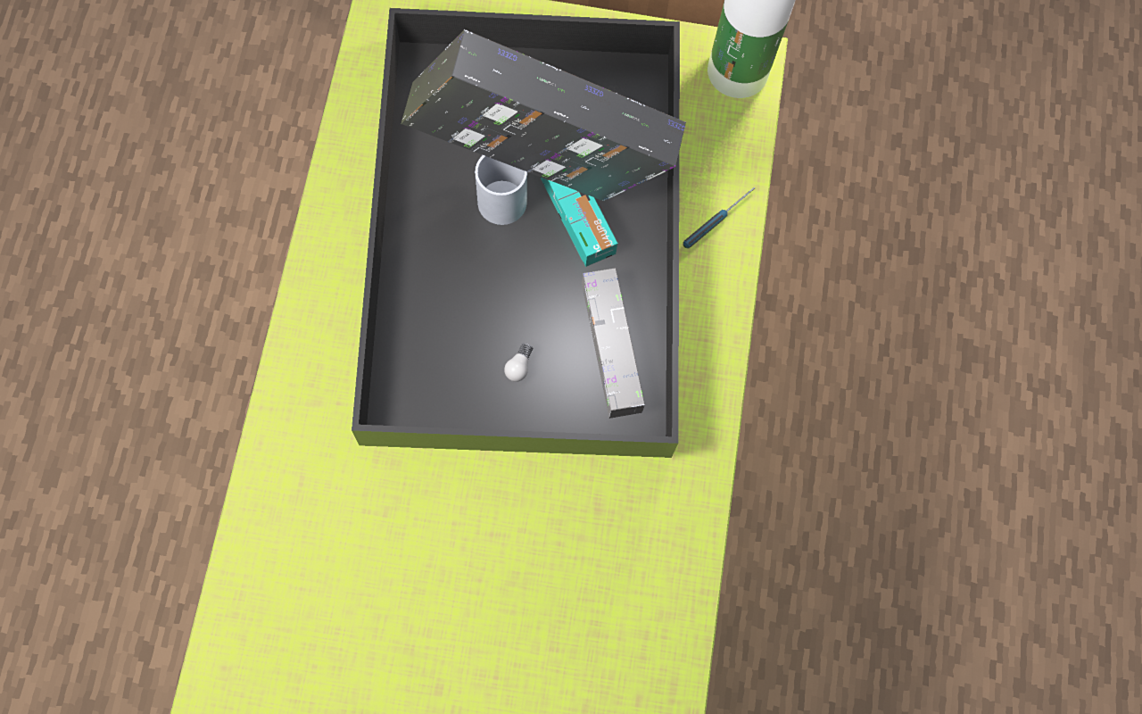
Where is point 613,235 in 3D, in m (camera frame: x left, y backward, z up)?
(-0.056, -1.648, 0.161)

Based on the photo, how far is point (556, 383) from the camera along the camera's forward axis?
5.315 ft

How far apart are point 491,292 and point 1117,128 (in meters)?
1.534

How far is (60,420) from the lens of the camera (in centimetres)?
224.9

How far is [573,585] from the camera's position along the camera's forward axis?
1.541 metres

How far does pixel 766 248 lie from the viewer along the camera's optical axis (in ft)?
7.894

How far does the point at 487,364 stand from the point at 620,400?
184 mm

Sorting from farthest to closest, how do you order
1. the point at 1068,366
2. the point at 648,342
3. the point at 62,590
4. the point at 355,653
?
1. the point at 1068,366
2. the point at 62,590
3. the point at 648,342
4. the point at 355,653

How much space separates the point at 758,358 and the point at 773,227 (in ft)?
0.895

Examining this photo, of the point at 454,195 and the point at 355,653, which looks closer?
the point at 355,653

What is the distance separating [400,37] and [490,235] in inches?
12.84

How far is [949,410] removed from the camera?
2.316 metres

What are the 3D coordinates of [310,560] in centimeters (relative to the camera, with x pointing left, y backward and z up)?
(32.3, -154.0, -25.1)

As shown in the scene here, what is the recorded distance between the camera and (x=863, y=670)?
7.086 ft

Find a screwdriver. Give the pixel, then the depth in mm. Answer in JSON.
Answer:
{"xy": [710, 224], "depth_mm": 1689}

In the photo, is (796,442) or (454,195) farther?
(796,442)

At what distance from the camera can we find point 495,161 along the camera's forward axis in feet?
5.403

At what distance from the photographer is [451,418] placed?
63.00 inches
